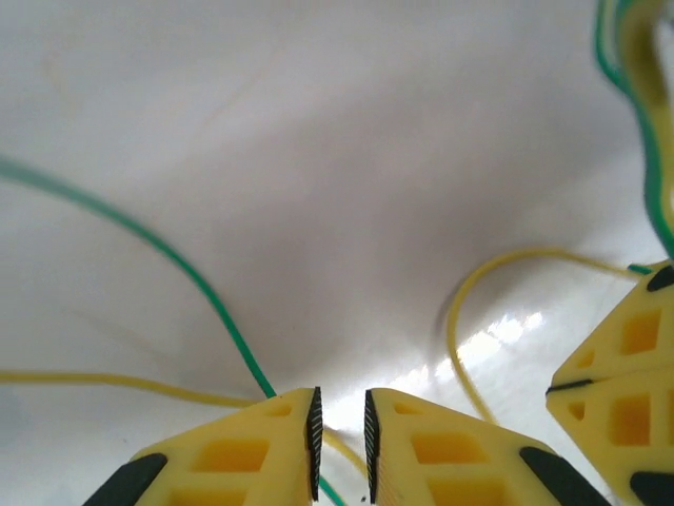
Calculate the distance from the spot at pixel column 192, row 324 to the spot at pixel column 174, row 199.
A) 0.4 centimetres
B) 0.8 centimetres
C) 3.8 centimetres
D) 1.7 centimetres
C
Tell me the distance from the viewpoint to the spot at pixel column 401, row 96.
A) 8.3 centimetres
B) 13.4 centimetres
B
How far is it from the spot at pixel column 177, row 251 over to the spot at pixel column 309, row 218?
A) 7.2 centimetres
B) 4.1 centimetres
B
Looking at this photo, what's the depth of the spot at pixel column 174, row 199?
A) 12.3 centimetres
B) 5.6 centimetres
C) 27.0 centimetres
D) 59.2 centimetres
A
